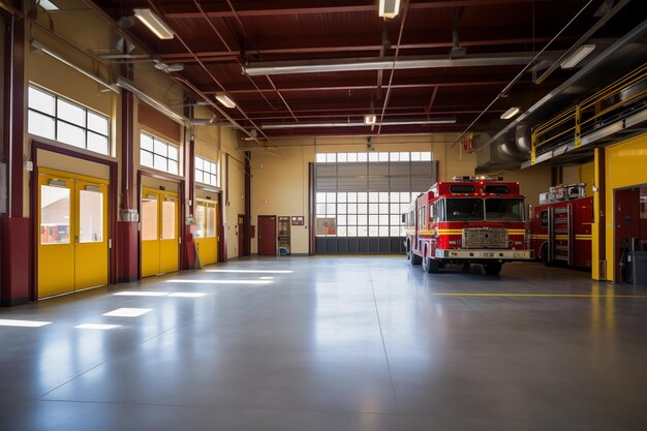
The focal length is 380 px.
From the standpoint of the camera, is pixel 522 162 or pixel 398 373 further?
pixel 522 162

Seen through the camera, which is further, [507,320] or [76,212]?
[76,212]

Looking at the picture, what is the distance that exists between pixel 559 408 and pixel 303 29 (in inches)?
423

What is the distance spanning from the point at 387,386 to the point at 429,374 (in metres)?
0.60

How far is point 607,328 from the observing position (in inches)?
242

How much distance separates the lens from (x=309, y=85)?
14586 millimetres

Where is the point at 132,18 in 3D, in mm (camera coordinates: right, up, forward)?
(-4750, 4918, 9469)

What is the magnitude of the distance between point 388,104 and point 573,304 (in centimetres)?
1158

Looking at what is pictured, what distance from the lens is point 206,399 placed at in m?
3.57

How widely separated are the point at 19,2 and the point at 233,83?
7.44 metres

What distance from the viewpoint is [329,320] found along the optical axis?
6.64 m

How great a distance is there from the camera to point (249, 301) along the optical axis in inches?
336

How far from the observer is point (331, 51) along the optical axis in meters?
11.4

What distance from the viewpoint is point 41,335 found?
577cm

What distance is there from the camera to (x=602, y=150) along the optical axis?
37.9 ft

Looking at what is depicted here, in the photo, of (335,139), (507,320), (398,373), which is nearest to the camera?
(398,373)

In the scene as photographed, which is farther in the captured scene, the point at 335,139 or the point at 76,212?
the point at 335,139

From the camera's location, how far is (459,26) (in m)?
10.7

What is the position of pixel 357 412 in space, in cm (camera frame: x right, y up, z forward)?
(29, -173, 332)

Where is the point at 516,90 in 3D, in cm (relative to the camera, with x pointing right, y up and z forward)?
(788, 511, 1553)

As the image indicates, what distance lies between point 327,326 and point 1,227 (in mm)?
7013

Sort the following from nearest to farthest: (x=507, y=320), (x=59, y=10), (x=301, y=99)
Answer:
1. (x=507, y=320)
2. (x=59, y=10)
3. (x=301, y=99)

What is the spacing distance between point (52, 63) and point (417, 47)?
369 inches
